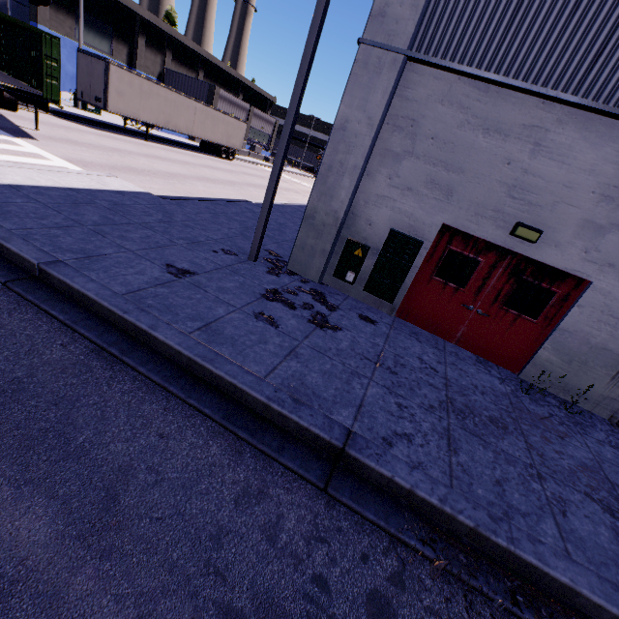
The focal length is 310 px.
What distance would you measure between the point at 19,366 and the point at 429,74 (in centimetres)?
791

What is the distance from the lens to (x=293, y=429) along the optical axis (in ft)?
11.9

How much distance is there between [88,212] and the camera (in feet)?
22.6

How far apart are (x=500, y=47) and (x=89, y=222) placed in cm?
848

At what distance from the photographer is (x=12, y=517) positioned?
2.21m

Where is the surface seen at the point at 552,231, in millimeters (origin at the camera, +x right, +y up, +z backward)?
(4685, 1500, -5961)

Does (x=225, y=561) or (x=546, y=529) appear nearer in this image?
(x=225, y=561)

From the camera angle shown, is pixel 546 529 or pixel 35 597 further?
pixel 546 529

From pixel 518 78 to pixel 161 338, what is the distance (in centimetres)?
737

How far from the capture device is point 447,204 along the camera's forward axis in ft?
21.3

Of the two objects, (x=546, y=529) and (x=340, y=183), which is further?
(x=340, y=183)

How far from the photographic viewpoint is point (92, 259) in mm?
5164

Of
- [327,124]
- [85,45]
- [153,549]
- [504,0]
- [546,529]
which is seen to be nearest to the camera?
[153,549]

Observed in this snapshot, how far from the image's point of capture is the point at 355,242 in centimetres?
723

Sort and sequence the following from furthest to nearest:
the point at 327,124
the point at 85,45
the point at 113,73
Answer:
the point at 327,124 → the point at 85,45 → the point at 113,73

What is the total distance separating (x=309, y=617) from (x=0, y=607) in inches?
77.2

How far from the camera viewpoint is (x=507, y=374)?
6.83 meters

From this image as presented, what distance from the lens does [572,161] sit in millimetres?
5566

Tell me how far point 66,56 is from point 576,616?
46994 millimetres

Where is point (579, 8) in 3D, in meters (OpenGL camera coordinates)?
(4.37, 4.87, -5.00)

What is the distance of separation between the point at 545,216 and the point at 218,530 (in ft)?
23.7

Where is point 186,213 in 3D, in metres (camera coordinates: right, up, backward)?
(-3.74, 2.92, -9.38)

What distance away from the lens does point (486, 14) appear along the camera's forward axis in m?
5.43
